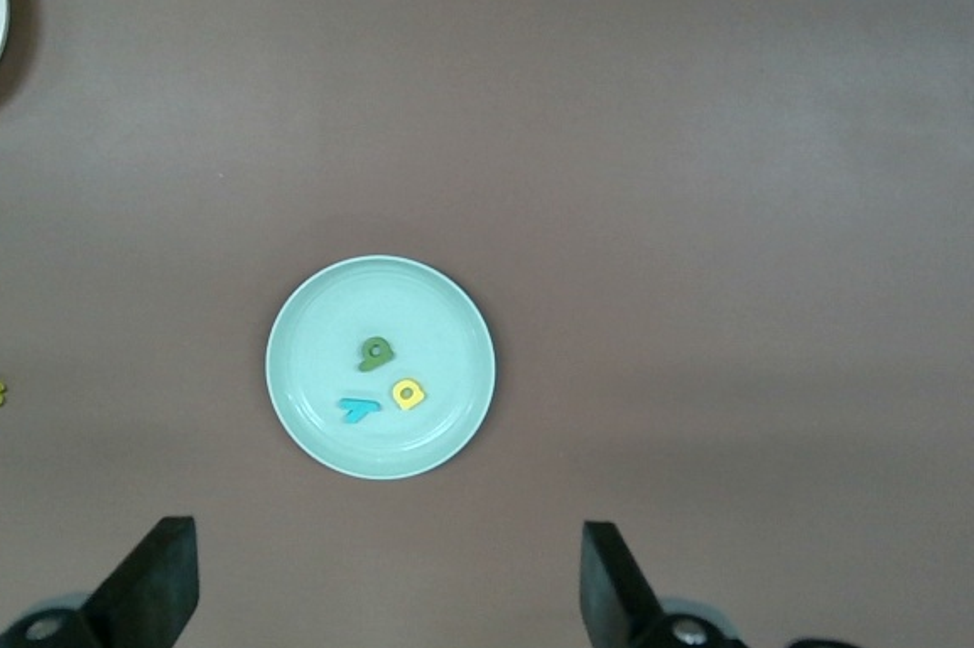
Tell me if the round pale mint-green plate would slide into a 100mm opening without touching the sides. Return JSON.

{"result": false}

